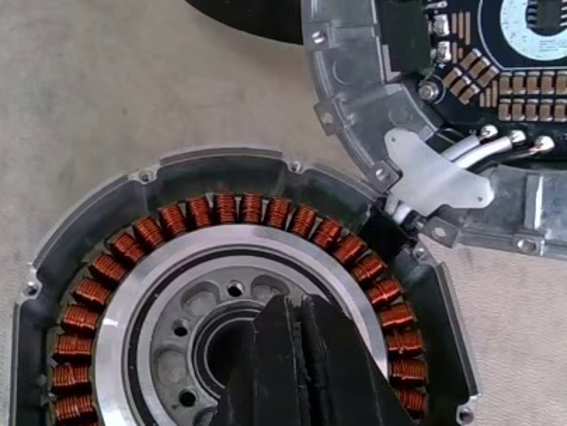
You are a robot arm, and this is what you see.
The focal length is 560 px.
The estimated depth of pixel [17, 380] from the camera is 8 centimetres.
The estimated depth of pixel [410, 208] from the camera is 10 centimetres.
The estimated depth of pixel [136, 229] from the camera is 10 centimetres.
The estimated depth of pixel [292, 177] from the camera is 11 centimetres.
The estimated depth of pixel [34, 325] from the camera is 9 centimetres.
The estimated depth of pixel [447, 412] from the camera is 9 centimetres.
